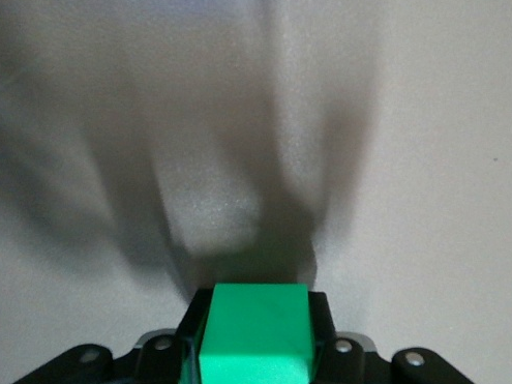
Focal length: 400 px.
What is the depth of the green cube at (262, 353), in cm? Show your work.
Real size ≈ 3.3 cm
Edges: (200, 353), (312, 353)
Size in the image = 312 - 200 = 112 px
Depth = focal length × real size / size in the image = 400 × 3.3 / 112 = 11.8 cm
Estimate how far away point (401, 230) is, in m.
0.155
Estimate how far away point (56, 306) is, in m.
0.148
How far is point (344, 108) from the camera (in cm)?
12.9
